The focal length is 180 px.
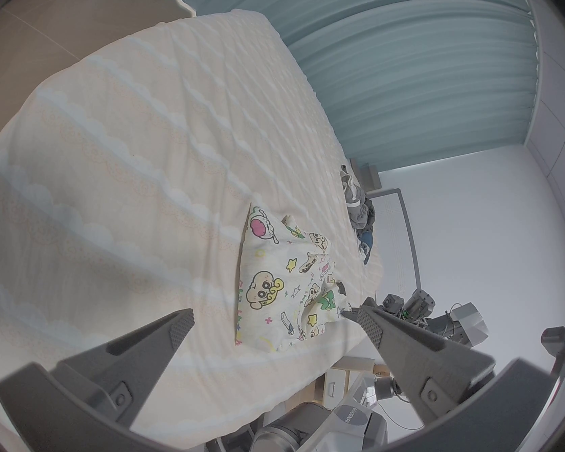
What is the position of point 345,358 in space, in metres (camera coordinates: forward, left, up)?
(1.359, -0.600, -1.241)

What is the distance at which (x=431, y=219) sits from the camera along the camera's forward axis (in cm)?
150.5

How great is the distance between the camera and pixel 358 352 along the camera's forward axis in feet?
4.51

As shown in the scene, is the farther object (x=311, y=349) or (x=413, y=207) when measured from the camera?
(x=413, y=207)

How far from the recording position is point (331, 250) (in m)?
0.57

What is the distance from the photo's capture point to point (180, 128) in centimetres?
17.7

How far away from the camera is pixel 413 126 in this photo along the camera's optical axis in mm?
1337

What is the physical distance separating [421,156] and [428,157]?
3.82 inches

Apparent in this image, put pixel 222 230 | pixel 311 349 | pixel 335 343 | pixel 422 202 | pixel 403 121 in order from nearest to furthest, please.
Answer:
pixel 222 230 < pixel 311 349 < pixel 335 343 < pixel 403 121 < pixel 422 202

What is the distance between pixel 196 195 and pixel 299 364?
14.10 inches

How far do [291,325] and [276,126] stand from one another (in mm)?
425

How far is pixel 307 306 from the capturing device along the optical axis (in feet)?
1.04

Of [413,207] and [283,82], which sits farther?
[413,207]

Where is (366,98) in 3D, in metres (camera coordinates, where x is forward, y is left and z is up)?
(1.208, -0.731, 1.082)

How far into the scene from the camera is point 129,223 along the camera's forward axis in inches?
4.74

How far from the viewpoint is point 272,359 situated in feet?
0.76

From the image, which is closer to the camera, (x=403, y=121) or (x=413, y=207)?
(x=403, y=121)

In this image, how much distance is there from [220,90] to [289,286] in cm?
34.3

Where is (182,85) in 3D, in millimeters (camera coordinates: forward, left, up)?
(182, 139, 200)

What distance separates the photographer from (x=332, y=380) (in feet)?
3.67

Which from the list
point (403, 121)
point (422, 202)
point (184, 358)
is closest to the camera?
point (184, 358)

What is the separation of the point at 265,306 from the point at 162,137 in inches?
9.04

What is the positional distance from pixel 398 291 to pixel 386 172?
4.688ft
